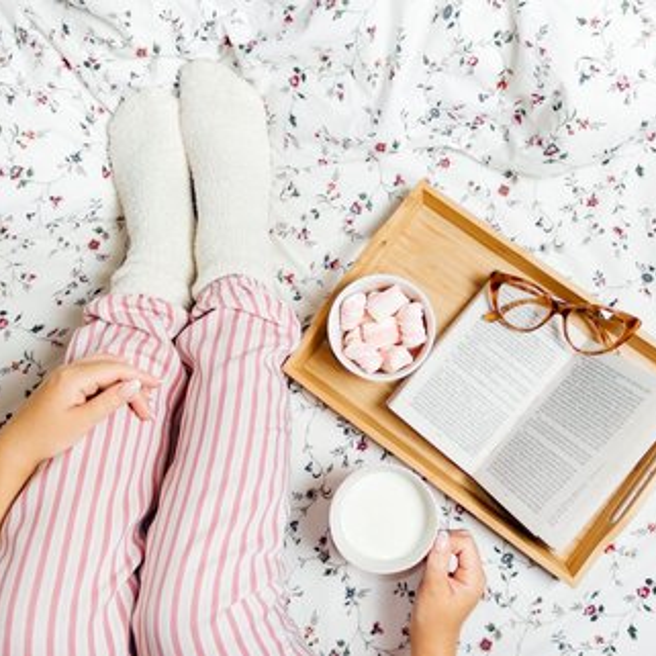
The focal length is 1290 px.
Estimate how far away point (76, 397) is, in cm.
107.4
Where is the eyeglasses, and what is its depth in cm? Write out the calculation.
Pixel: (542, 307)
Endpoints: (489, 293), (630, 336)
Span in pixels = √((630 − 489)² + (336 − 293)²) = 147 px
Actual span ≈ 13.7 cm
Distance from the camera = focal length × actual span / span in pixels = 1290 × 13.7 / 147 = 120.2 cm
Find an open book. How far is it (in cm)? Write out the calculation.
Pixel: (536, 417)
Endpoints: (415, 372), (640, 456)
Span in pixels = √((640 − 415)² + (456 − 372)²) = 240 px
Actual span ≈ 22.1 cm
Distance from the camera = focal length × actual span / span in pixels = 1290 × 22.1 / 240 = 118.8 cm
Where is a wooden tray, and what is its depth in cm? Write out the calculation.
Pixel: (452, 285)
Endpoints: (362, 256), (628, 518)
Span in pixels = √((628 − 362)² + (518 − 256)²) = 373 px
Actual span ≈ 35.2 cm
Distance from the camera = focal length × actual span / span in pixels = 1290 × 35.2 / 373 = 121.7 cm
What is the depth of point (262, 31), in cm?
123.9
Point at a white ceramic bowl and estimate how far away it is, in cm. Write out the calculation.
Pixel: (381, 287)
Endpoints: (328, 332), (432, 313)
Span in pixels = √((432 − 328)² + (332 − 313)²) = 106 px
Actual span ≈ 9.8 cm
Distance from the camera = focal length × actual span / span in pixels = 1290 × 9.8 / 106 = 119.3 cm
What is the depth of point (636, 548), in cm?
120.4
